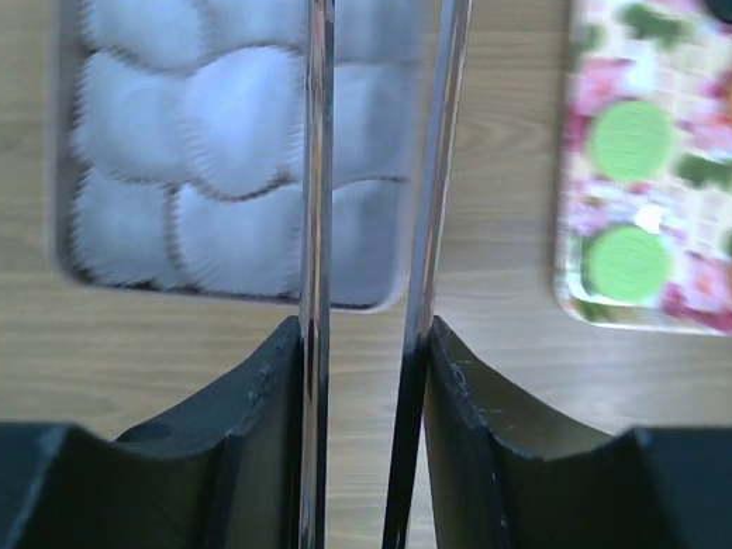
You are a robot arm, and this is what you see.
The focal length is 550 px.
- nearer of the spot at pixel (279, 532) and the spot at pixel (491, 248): The spot at pixel (279, 532).
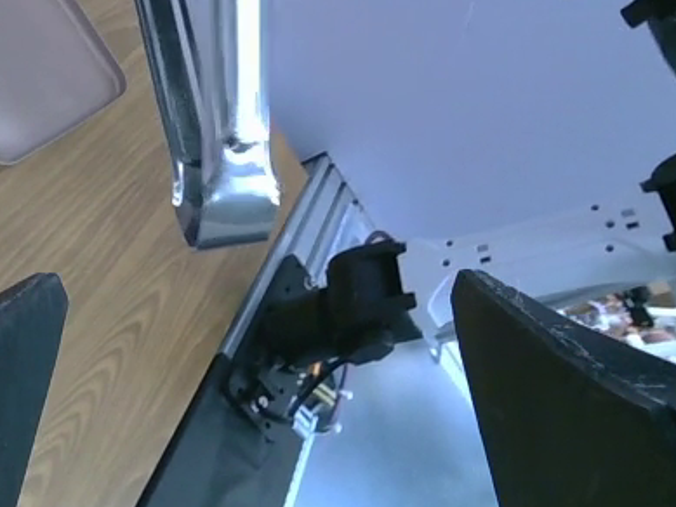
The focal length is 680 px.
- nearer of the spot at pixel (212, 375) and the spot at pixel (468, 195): The spot at pixel (212, 375).
